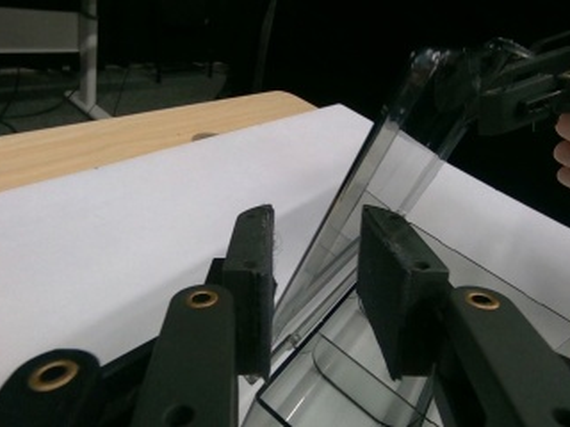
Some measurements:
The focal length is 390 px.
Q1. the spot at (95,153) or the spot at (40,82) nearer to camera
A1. The spot at (95,153)

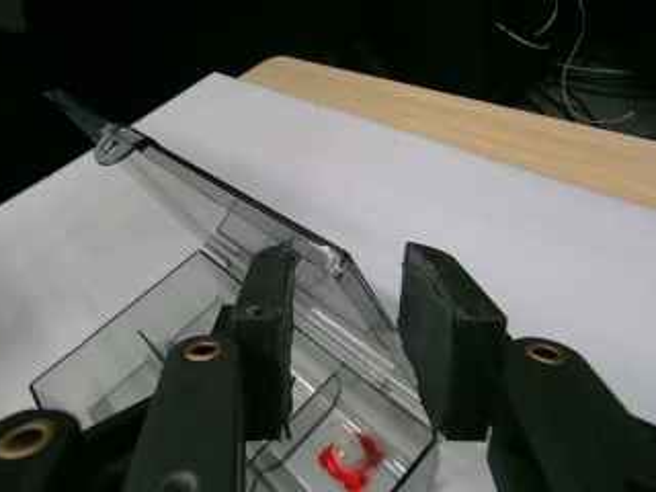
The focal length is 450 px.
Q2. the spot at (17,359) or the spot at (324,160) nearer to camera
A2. The spot at (17,359)

